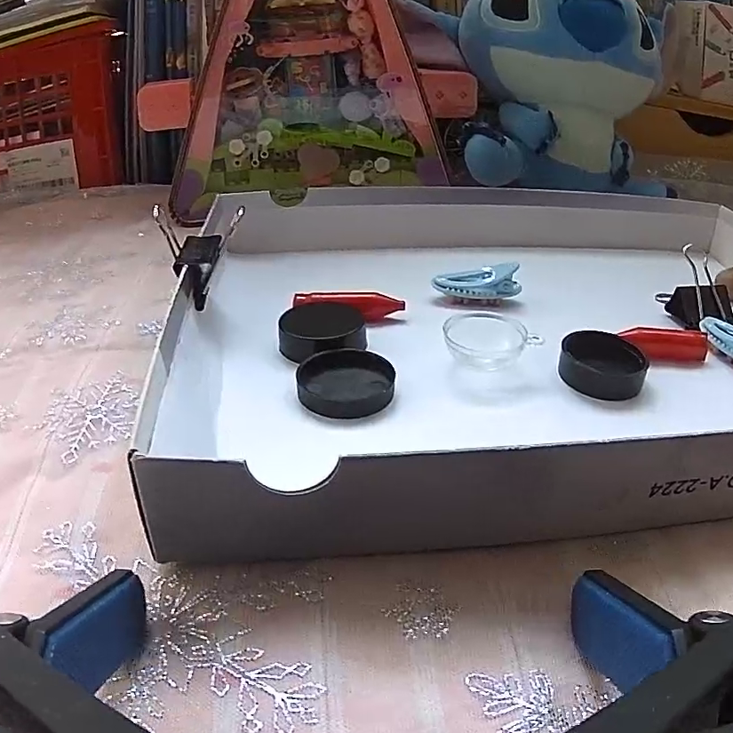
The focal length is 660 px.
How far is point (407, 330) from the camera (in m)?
0.263
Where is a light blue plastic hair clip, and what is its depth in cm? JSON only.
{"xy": [492, 282], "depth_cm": 27.8}
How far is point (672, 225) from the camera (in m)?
0.354
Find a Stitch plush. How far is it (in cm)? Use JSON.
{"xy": [552, 34], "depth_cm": 35.6}
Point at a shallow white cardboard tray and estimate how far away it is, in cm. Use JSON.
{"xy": [473, 458], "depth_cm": 14.8}
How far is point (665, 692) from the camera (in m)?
0.073
